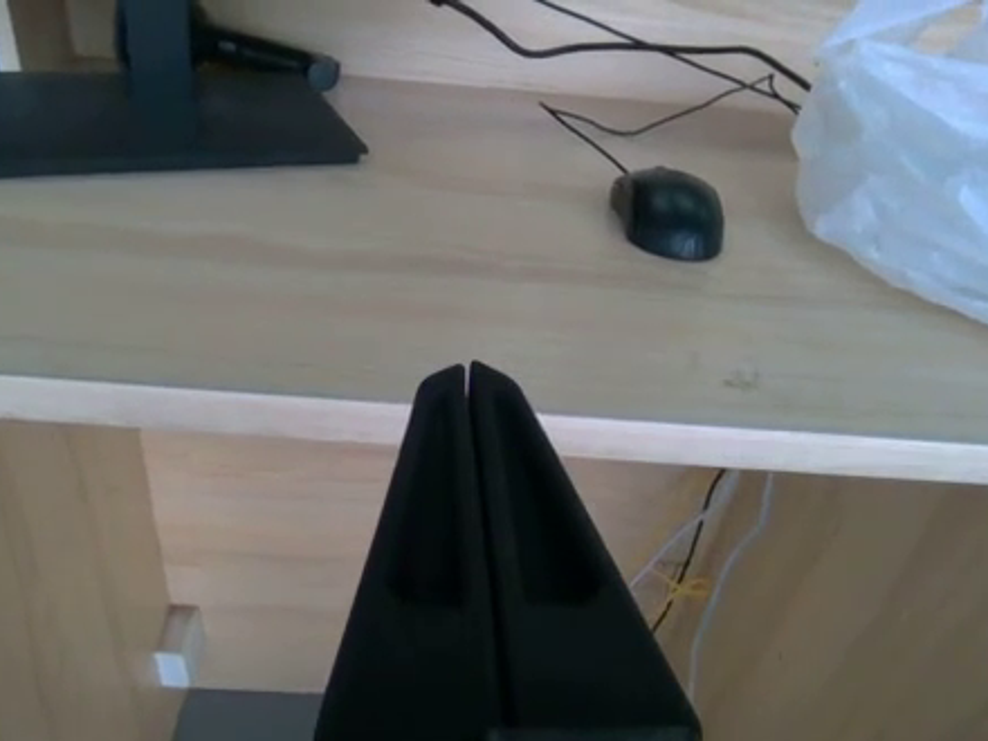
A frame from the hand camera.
In comparison with the shopping bag at (962, 142), is the mouse positioned left or right in the photo?
=> Left.
Is the 3 cm opening of the gripper wide enough for the mouse? Write 1 for yes and 0 for no.
=> 0
